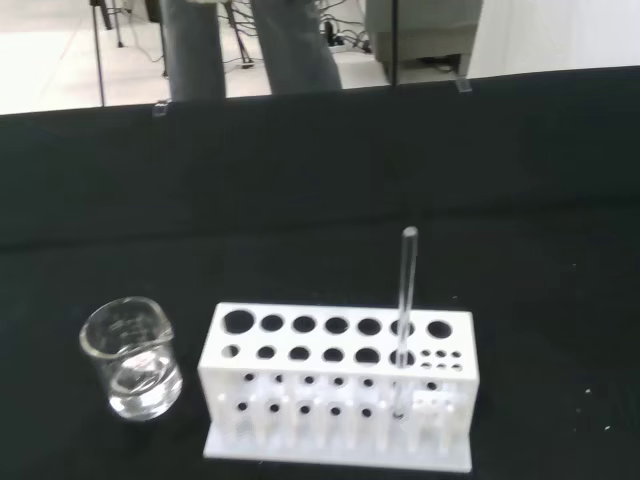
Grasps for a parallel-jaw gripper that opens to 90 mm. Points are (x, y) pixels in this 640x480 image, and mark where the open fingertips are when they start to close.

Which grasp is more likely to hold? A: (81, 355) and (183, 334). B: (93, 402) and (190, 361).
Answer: A

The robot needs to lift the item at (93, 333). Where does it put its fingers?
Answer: [[78, 366], [177, 324]]

